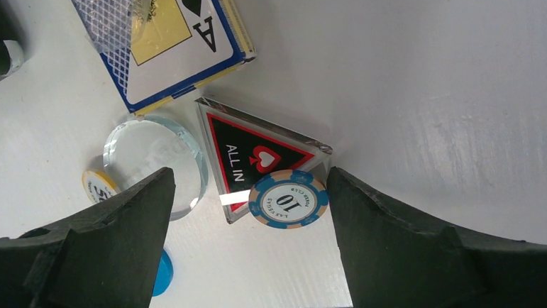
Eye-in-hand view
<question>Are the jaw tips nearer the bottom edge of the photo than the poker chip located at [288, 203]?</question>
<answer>No.</answer>
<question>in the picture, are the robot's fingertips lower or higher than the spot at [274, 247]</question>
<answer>In the picture, the robot's fingertips appear higher than the spot at [274, 247].</answer>
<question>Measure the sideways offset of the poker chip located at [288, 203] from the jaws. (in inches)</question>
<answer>My estimate is 0.7 in to the right.</answer>
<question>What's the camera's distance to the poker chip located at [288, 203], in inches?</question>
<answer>Around 5.9 in.</answer>
